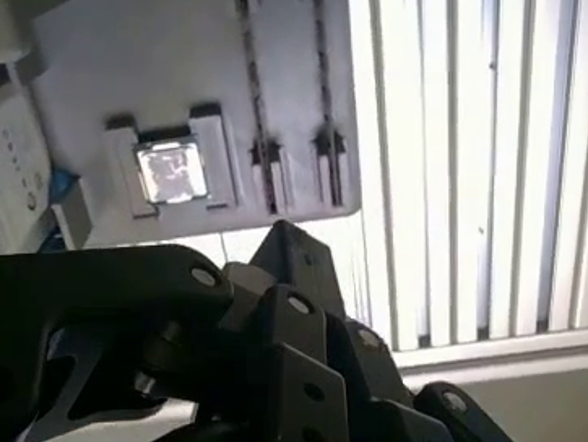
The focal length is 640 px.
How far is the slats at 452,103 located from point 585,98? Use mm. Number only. 74
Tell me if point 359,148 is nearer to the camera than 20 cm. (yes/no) No.
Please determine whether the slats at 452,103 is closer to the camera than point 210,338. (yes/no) No.
